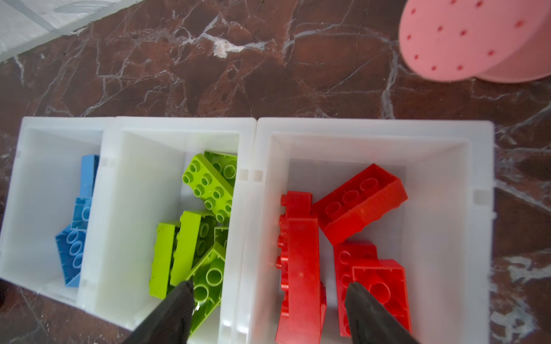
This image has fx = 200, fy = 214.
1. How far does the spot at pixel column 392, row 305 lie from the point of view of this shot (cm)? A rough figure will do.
13 cm
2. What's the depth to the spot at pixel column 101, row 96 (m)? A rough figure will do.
0.27 m
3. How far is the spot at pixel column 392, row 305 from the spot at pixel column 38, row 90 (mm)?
526 mm
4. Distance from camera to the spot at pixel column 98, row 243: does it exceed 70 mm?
yep
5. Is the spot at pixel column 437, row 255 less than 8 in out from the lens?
yep
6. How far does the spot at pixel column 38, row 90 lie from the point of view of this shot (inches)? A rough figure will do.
12 in
